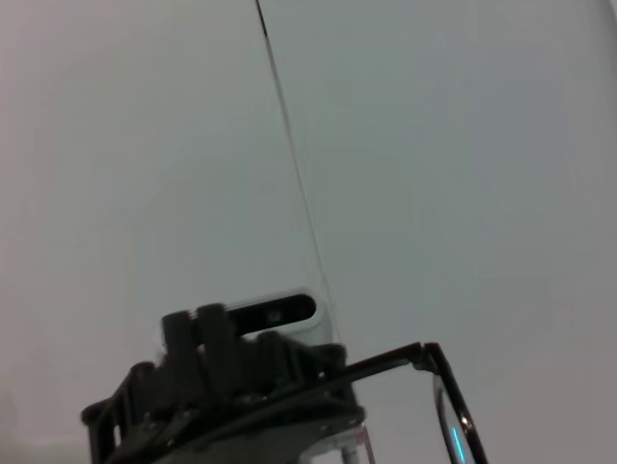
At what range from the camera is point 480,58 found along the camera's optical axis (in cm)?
81.0

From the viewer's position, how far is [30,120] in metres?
0.826

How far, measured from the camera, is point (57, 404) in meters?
0.811

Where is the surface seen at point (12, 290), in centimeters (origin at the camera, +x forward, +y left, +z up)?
(82.1, 32.5, -6.4)

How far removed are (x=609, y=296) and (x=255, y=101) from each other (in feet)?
1.462

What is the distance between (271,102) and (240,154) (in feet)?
0.223

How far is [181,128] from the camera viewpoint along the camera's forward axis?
0.818m

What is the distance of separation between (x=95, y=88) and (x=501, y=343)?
0.531 metres

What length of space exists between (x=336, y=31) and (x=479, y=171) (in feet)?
0.736

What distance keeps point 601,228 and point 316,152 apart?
327mm

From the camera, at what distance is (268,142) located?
2.672ft

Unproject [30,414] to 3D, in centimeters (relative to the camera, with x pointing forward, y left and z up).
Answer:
(81.2, 30.1, -19.7)

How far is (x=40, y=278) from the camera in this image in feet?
2.690

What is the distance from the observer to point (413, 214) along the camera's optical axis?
0.806 metres

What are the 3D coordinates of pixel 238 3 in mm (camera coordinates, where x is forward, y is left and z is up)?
(819, 79, 258)

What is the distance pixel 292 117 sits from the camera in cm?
81.4

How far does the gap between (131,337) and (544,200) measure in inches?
18.93

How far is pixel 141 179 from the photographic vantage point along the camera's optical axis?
32.24 inches
